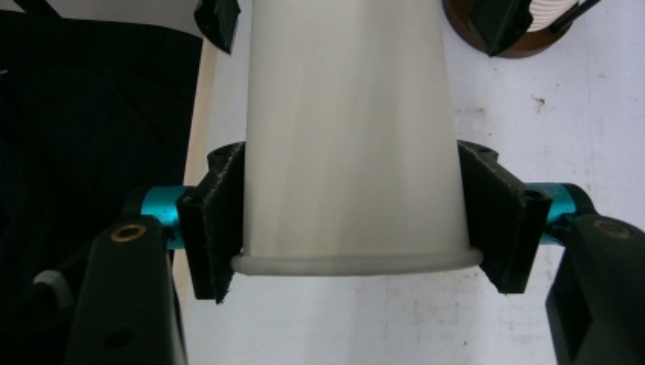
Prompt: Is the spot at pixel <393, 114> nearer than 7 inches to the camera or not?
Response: Yep

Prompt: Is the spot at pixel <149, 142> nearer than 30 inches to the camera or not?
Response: Yep

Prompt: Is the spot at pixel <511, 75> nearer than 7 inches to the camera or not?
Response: Nope

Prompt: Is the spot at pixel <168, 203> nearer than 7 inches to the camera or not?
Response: Yep

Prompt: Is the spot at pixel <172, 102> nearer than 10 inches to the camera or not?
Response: Nope

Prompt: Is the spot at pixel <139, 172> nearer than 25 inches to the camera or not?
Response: Yep

